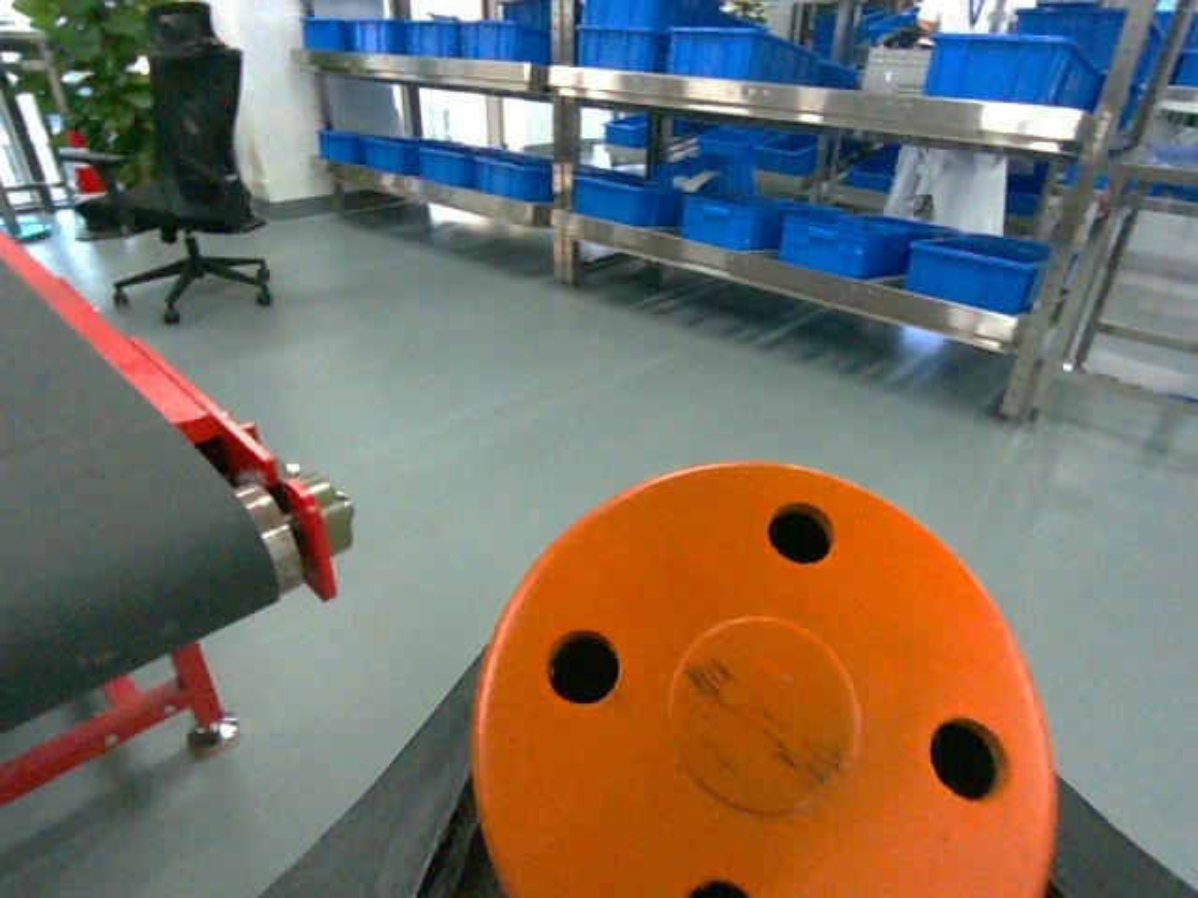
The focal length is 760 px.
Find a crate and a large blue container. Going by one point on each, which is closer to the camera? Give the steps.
Crate: pixel (1004, 285), depth ≈ 219.9 cm
Large blue container: pixel (633, 55), depth ≈ 267.5 cm
Compare the depths: 219.9 < 267.5
Closer to the camera: crate
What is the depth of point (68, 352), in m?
0.712
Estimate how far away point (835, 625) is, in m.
0.071
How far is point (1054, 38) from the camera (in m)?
1.876
